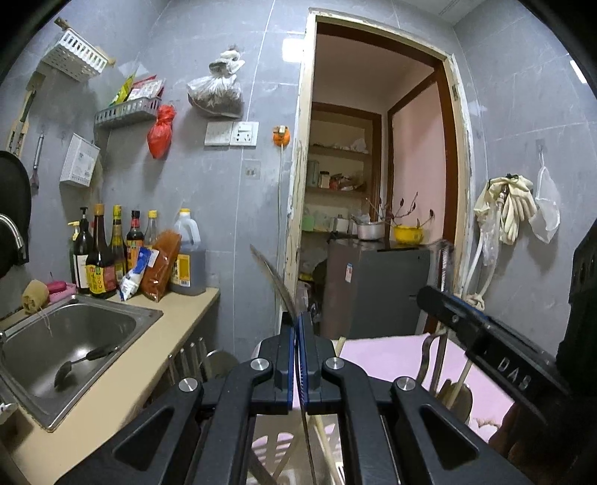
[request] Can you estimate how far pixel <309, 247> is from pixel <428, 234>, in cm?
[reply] about 104.4 centimetres
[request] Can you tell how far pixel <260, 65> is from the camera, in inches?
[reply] about 23.4 inches
